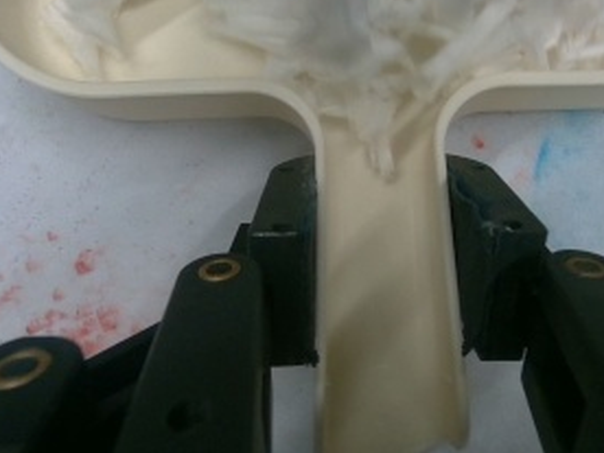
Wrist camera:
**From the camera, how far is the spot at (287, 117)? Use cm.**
Its depth is about 10.1 centimetres.

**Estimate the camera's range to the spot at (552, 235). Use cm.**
Maybe 10.5 centimetres.

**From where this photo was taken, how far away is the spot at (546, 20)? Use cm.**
Roughly 9.6 centimetres from the viewpoint.

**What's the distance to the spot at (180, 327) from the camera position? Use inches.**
Its depth is about 2.5 inches.

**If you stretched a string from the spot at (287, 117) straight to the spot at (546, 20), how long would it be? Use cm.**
Somewhere around 5.9 centimetres.

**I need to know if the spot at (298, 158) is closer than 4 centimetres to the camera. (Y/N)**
N

